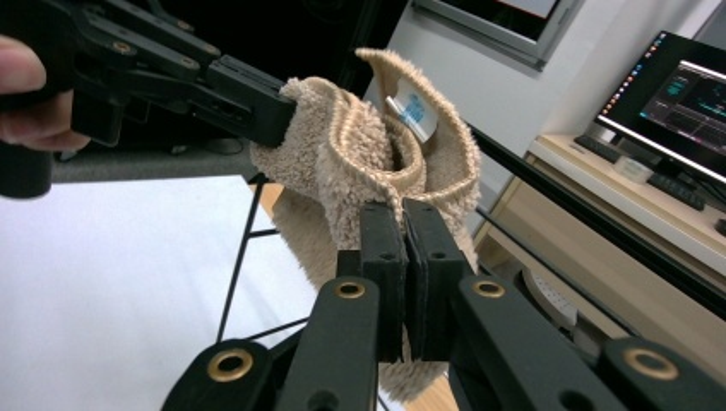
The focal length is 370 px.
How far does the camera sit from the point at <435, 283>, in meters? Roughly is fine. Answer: I'd say 0.08 meters.
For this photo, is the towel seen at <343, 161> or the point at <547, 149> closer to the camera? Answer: Going with the towel seen at <343, 161>.
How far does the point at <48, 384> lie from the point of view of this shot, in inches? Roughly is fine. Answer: 12 inches.
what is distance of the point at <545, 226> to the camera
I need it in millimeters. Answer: The camera is 1301 millimeters from the point at <545, 226>.
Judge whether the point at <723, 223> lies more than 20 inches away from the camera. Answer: yep
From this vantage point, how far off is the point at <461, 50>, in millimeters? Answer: The depth is 1394 millimeters.
